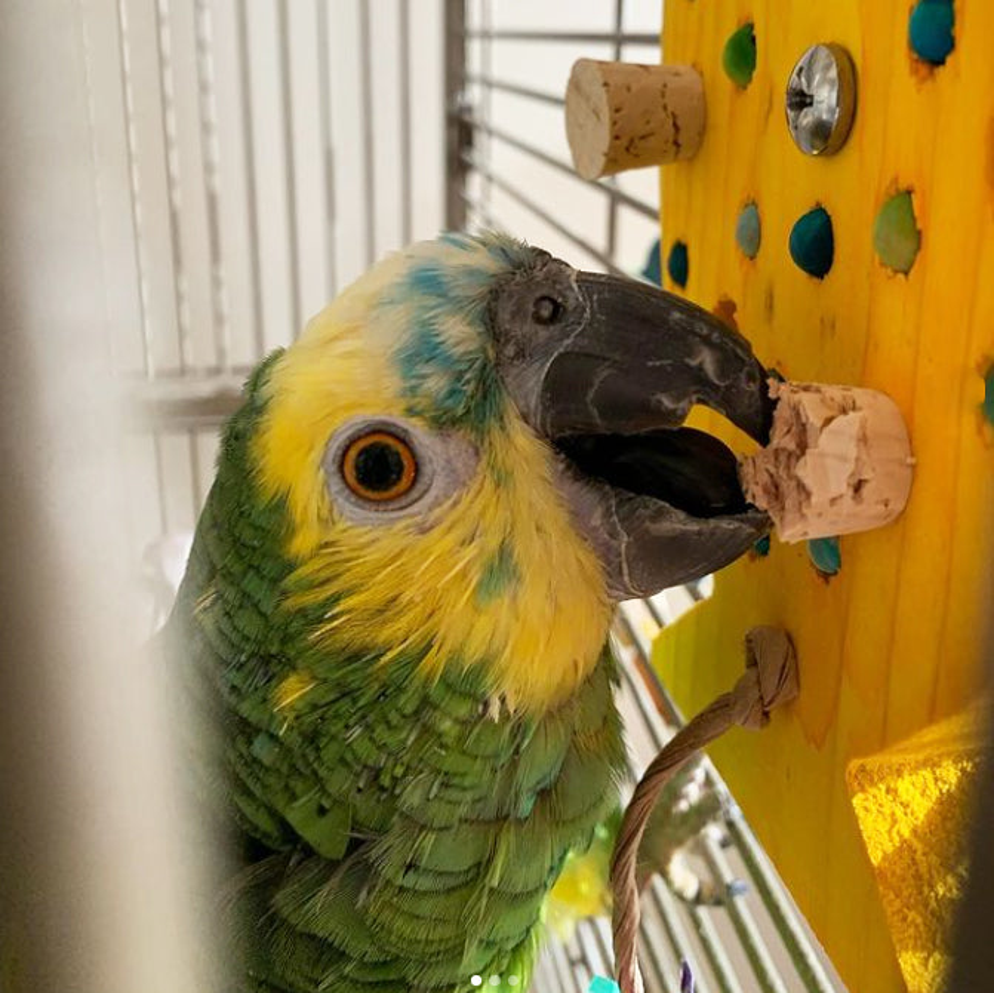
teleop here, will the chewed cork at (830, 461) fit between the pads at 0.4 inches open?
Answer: no
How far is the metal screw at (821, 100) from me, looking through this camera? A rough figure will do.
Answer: 25 centimetres
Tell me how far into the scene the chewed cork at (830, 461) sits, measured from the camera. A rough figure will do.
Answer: 24 centimetres
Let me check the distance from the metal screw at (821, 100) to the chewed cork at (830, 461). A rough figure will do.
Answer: 6 centimetres
